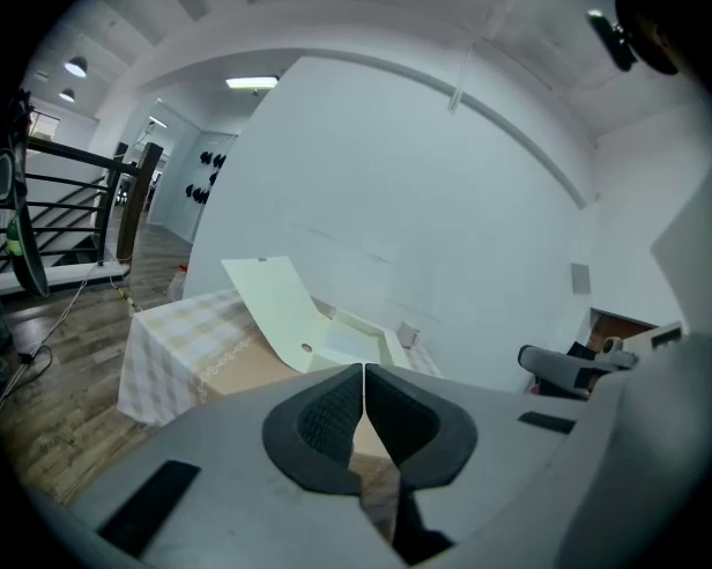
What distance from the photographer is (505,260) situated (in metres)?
0.74

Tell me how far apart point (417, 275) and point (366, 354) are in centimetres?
44.4

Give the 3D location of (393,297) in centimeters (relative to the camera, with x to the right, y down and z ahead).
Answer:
(17.1, 6.1, 78.2)

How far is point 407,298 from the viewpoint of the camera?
30.77 inches

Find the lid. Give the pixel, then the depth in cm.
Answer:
(281, 305), 42.2 cm

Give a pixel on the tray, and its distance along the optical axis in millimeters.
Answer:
(362, 333), 620 millimeters

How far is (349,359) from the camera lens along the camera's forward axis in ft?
1.08

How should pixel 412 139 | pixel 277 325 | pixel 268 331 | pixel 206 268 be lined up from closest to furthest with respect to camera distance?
pixel 268 331 < pixel 277 325 < pixel 412 139 < pixel 206 268

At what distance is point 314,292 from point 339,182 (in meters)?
0.52

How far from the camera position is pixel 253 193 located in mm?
736

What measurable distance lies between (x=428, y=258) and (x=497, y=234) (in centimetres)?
42.1

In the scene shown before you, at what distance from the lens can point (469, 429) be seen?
0.04 metres

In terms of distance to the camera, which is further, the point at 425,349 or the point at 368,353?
the point at 425,349

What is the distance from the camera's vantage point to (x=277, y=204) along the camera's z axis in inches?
29.18

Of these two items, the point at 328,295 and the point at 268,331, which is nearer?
the point at 268,331

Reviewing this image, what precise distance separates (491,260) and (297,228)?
96.5 cm

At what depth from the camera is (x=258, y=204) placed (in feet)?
2.44

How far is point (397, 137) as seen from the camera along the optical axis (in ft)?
2.23

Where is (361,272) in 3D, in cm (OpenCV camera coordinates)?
(2.3, -5.4, 77.2)
